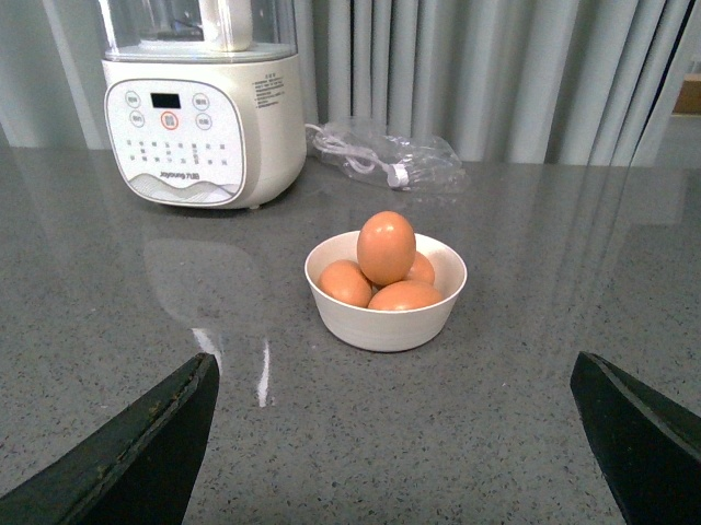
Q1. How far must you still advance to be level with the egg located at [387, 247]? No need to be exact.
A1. Around 19 cm

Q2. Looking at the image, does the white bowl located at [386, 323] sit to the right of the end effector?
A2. Yes

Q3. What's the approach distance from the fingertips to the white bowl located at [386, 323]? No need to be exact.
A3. Around 15 cm

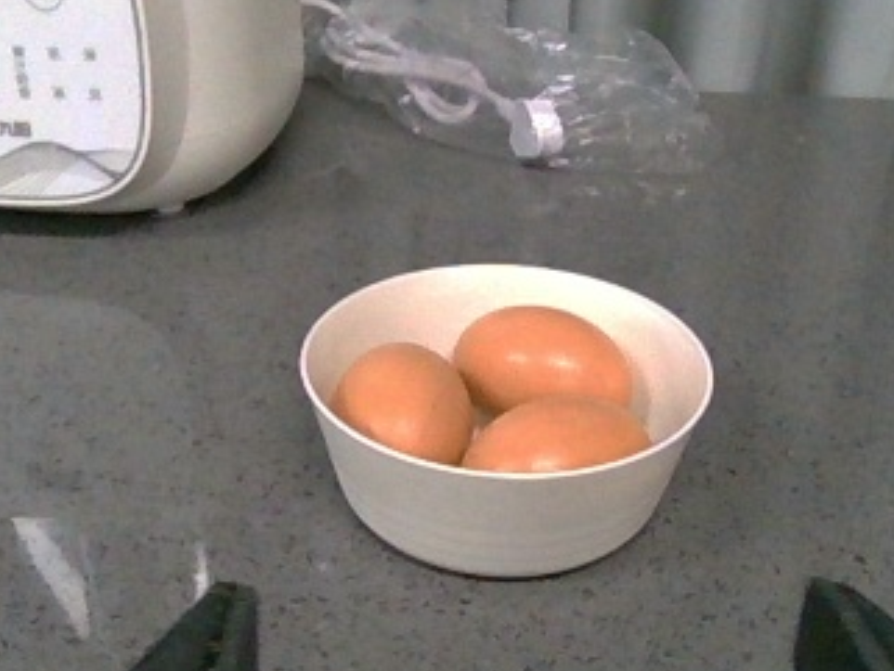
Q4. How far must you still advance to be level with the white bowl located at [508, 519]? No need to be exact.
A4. Around 15 cm

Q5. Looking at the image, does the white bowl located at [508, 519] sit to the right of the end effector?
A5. Yes

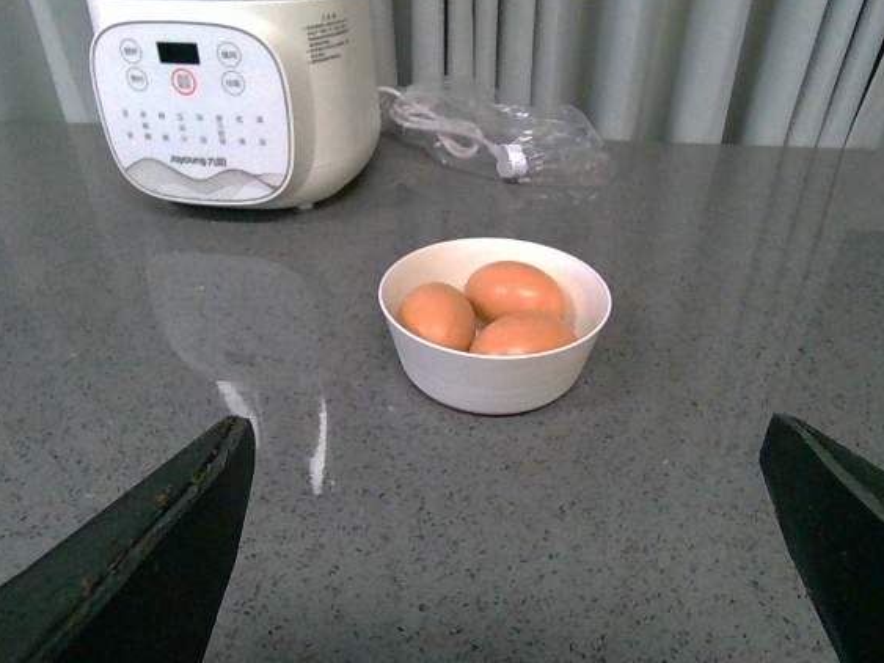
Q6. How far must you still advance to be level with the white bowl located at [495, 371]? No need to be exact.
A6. Around 15 cm

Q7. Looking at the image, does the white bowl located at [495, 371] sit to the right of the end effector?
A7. Yes

